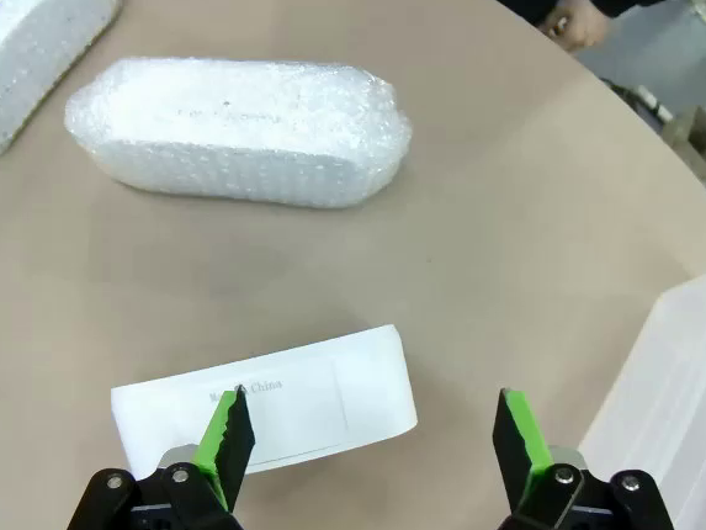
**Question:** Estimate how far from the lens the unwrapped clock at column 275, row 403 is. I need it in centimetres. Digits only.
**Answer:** 17.4

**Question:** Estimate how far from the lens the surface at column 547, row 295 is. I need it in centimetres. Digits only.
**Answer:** 27.2

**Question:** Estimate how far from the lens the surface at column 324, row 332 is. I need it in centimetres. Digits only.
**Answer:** 25.3

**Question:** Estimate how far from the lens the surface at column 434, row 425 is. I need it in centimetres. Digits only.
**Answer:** 25.0

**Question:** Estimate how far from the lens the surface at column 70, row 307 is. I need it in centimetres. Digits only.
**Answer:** 23.8

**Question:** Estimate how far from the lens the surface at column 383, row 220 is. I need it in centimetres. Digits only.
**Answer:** 26.9

